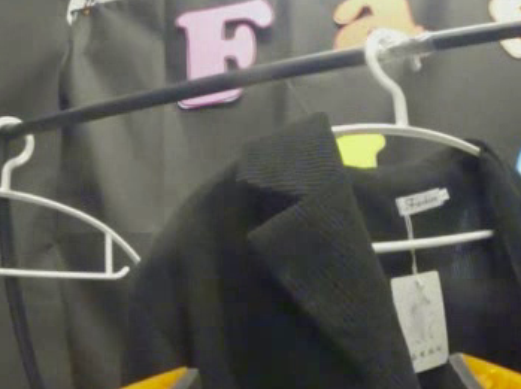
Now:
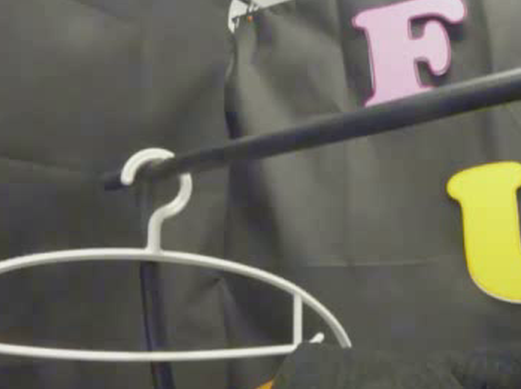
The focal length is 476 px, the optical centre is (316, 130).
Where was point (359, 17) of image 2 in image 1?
[181, 17]
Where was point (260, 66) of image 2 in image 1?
[92, 57]
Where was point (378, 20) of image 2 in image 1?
[198, 21]
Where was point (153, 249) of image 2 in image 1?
[6, 189]
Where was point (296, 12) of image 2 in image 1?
[128, 10]
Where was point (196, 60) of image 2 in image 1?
[37, 49]
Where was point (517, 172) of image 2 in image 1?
hidden
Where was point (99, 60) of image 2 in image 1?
out of view
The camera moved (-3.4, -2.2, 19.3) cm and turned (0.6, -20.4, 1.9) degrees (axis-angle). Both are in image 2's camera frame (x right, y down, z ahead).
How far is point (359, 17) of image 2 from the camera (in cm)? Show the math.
In image 1: (181, 17)
Lens distortion: too large to triangulate
Estimated depth ≈ 127.7 cm
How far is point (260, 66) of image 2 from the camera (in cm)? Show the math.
In image 1: (92, 57)
Lens distortion: too large to triangulate
Estimated depth ≈ 136.1 cm
